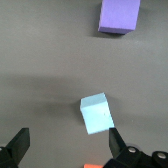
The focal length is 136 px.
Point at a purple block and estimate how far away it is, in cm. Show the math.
Pixel: (119, 15)
Endpoints: (100, 13), (137, 17)
Size in the image = sqrt((137 - 100)**2 + (17 - 13)**2) = 37 px
True size ~ 6.4 cm
Depth = focal length * true size / size in the image = 136 * 6.4 / 37 = 23.5 cm
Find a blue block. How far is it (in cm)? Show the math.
Pixel: (97, 113)
Endpoints: (82, 117), (109, 110)
Size in the image = sqrt((109 - 82)**2 + (117 - 110)**2) = 28 px
True size ~ 5.4 cm
Depth = focal length * true size / size in the image = 136 * 5.4 / 28 = 26.2 cm
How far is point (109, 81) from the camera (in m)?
0.32
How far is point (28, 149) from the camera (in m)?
0.39
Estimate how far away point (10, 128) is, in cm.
37.8
